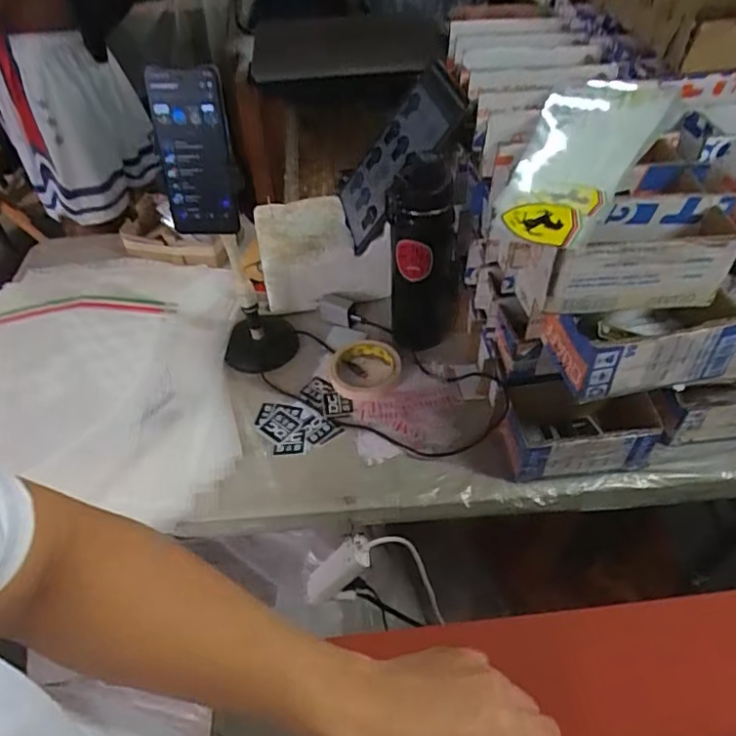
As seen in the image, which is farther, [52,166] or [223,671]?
[52,166]

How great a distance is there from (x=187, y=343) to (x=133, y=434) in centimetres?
17.7

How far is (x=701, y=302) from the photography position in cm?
51.0

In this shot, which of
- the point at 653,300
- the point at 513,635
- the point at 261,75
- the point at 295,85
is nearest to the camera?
the point at 513,635

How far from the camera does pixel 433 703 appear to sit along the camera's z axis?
0.330m

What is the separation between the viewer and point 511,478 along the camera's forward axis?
696mm

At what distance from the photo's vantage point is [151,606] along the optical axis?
333mm

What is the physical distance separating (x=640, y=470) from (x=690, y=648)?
30.1 centimetres

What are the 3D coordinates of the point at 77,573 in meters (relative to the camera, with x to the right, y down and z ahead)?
(-0.164, 0.116, 0.326)

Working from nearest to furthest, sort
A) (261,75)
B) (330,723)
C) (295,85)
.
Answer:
(330,723) < (295,85) < (261,75)

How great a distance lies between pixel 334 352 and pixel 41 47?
132.0cm

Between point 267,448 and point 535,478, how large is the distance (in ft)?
1.095

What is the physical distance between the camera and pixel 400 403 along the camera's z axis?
0.771m

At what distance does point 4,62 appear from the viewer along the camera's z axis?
1.444 metres

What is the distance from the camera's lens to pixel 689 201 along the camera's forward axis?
497 millimetres

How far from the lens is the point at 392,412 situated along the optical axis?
0.761m

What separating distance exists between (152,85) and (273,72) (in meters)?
1.054

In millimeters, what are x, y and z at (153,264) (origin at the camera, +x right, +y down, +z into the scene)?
(-378, -183, 1017)

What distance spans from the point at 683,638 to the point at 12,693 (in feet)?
1.375

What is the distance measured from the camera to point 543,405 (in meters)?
0.701

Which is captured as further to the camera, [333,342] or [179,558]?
[333,342]

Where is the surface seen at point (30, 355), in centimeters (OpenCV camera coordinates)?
(-51.5, -1.9, 88.1)

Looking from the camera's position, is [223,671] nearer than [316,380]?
Yes
